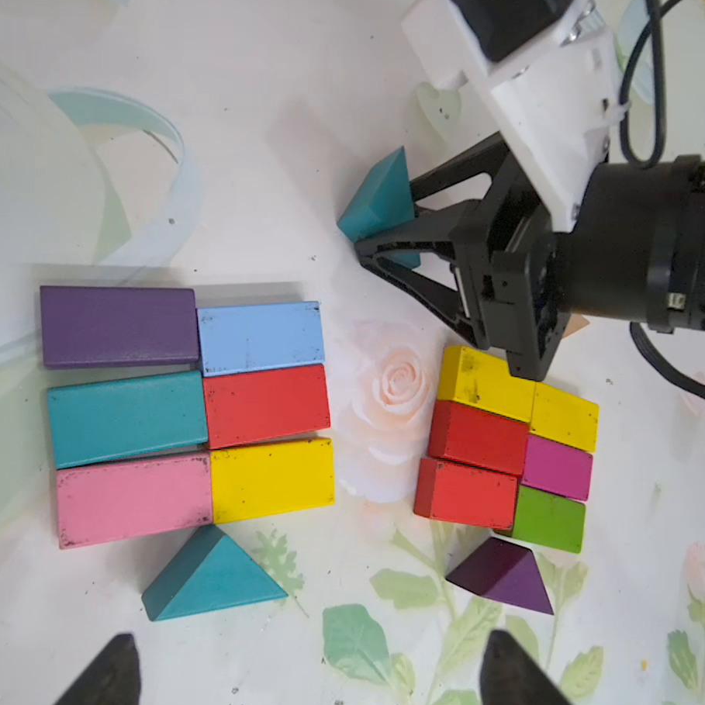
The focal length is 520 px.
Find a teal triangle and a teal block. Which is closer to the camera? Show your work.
Teal triangle: at (381, 205), depth ≈ 26.5 cm
Teal block: at (211, 577), depth ≈ 21.0 cm
Compare the depths: 21.0 < 26.5
Closer to the camera: teal block
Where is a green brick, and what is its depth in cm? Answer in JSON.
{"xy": [547, 516], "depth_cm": 31.5}
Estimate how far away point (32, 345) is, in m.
0.211
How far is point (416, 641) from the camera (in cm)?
28.5
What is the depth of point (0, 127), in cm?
21.0
